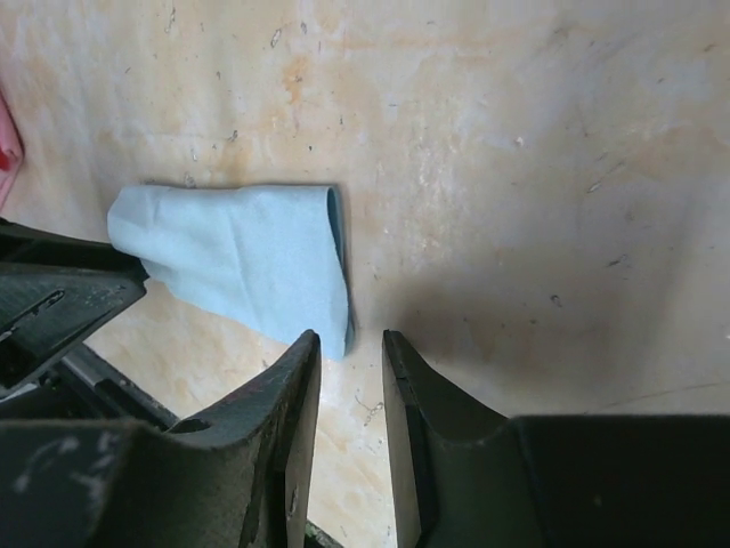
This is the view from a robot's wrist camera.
Horizontally speaking, is the light blue cloth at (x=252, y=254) right of the tool tip? Write 1 for yes and 0 for no.
0

How far does the hand need to go straight ahead to be even with the light blue cloth? Use cm. Roughly is fine. Say it as you would aloud.
four centimetres

